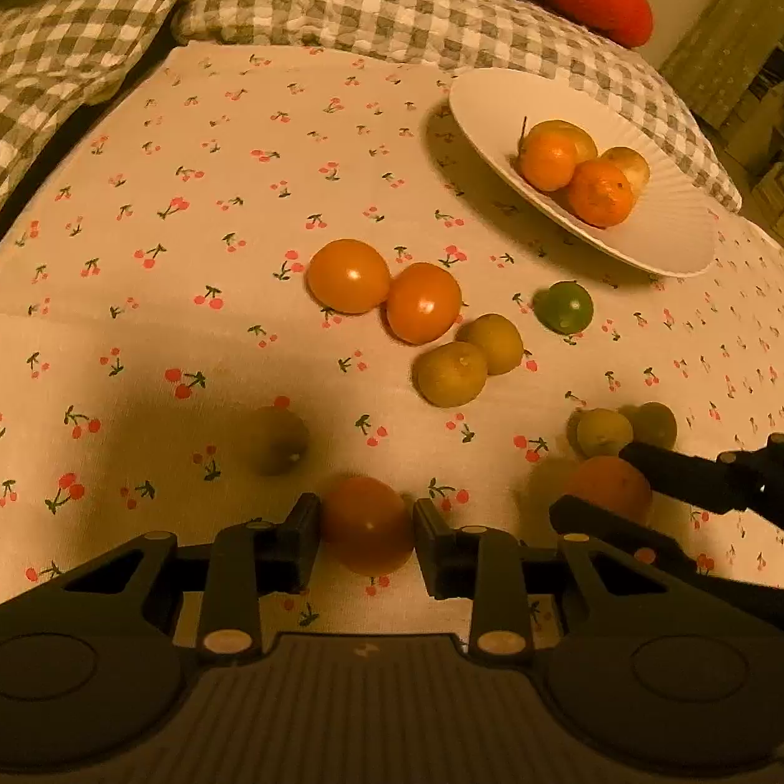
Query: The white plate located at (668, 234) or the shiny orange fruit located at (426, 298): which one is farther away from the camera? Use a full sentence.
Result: Of the white plate located at (668, 234) and the shiny orange fruit located at (426, 298), the more distant from the viewpoint is the white plate.
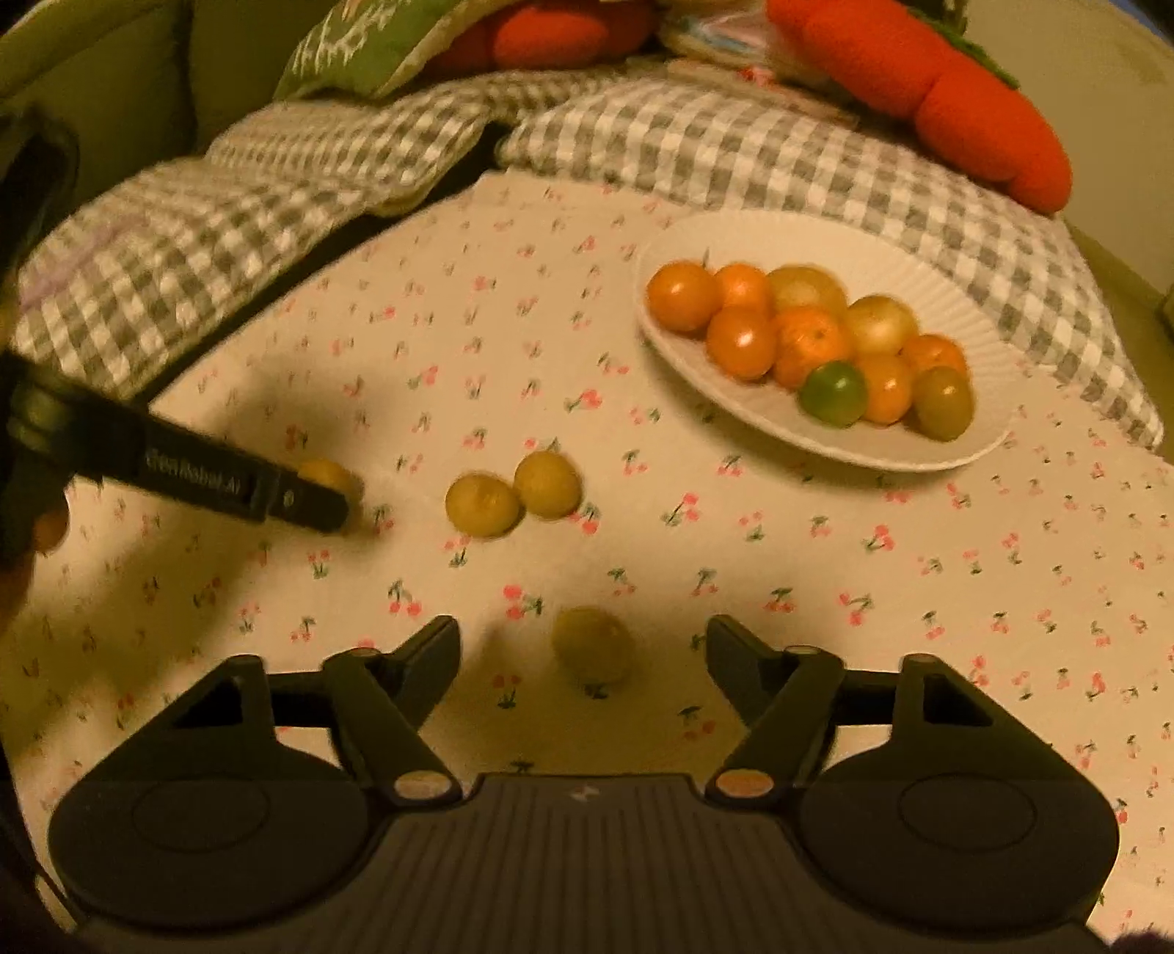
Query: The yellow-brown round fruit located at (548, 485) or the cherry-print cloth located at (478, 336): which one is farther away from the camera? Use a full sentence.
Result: Of the yellow-brown round fruit located at (548, 485) and the cherry-print cloth located at (478, 336), the more distant from the viewpoint is the cherry-print cloth.
